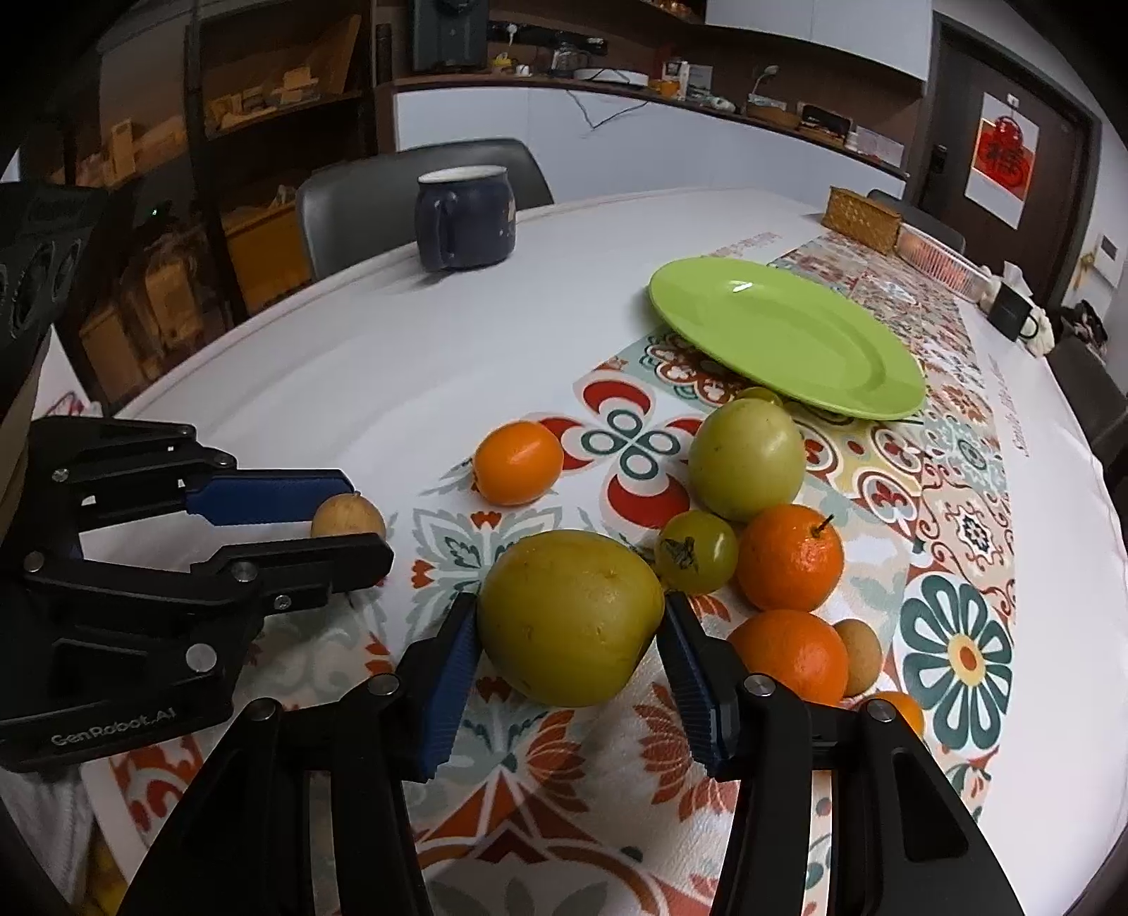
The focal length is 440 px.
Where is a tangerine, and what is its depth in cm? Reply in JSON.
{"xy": [519, 462], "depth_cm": 15.6}
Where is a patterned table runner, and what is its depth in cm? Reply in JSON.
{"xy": [562, 812], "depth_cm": 9.9}
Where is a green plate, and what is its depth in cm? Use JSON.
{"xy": [773, 325], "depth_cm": 28.3}
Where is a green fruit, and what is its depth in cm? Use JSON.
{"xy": [569, 609], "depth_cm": 9.0}
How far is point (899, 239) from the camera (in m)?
0.627
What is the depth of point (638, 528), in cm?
16.7
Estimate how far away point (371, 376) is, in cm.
22.7
